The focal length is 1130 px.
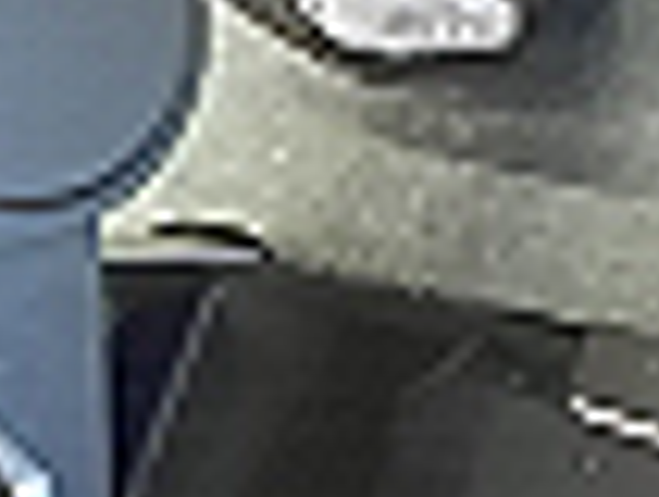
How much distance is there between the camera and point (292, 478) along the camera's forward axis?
54.4 cm

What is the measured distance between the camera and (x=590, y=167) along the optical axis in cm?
70.5

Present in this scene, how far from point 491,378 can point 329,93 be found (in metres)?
0.488

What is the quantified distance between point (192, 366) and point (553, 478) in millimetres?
265

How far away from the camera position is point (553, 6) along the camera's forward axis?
2.411ft

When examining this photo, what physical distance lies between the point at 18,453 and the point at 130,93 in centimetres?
10.2

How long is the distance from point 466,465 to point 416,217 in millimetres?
405

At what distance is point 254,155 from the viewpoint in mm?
949

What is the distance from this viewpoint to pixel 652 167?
0.672 metres

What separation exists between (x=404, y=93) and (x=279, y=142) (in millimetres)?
137

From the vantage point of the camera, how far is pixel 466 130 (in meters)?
0.786

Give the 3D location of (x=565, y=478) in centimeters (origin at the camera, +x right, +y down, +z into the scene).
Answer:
(8.1, 8.0, 39.0)

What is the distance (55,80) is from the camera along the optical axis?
1.054 ft

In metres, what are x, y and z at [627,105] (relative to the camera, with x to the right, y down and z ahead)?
(0.186, -0.089, 0.687)

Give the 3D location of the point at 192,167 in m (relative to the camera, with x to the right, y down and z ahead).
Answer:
(-0.112, -0.072, 1.016)

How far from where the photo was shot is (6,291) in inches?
13.12

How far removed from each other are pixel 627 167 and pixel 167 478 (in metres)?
0.316

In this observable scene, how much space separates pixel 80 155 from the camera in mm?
329
